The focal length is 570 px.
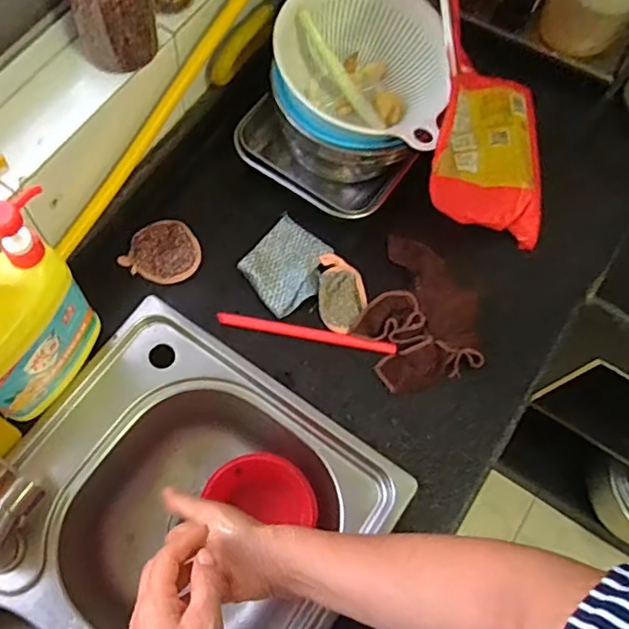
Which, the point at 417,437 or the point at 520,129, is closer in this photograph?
the point at 417,437

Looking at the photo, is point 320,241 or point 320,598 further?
point 320,241

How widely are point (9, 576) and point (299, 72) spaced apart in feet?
2.18

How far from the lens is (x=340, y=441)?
2.111ft

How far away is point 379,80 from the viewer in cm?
74.4

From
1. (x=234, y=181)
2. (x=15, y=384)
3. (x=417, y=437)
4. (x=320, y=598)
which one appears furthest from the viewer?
(x=234, y=181)

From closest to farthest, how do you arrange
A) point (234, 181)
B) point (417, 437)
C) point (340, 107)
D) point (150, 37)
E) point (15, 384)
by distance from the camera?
point (15, 384) < point (150, 37) < point (417, 437) < point (340, 107) < point (234, 181)

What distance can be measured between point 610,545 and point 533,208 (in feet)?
3.12

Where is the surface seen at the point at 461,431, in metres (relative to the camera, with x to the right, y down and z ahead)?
(0.164, 0.135, 0.663)

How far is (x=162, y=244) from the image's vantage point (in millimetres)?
701

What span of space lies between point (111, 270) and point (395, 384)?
1.210ft

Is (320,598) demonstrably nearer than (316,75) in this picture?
Yes

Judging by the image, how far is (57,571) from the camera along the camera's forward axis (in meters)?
0.56

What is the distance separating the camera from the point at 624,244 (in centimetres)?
83.9

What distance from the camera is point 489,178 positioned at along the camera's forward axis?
73.7cm

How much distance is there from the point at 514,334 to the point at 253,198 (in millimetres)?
392

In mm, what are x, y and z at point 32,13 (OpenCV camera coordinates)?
(-285, -302, 559)

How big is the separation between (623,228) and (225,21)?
0.58 metres

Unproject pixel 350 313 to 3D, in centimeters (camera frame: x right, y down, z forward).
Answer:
(4.0, 0.1, 69.3)

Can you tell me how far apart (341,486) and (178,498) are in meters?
0.21

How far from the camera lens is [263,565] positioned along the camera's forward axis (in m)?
0.48

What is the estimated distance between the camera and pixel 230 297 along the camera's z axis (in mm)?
698

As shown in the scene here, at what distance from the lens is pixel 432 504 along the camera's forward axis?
63.1 centimetres
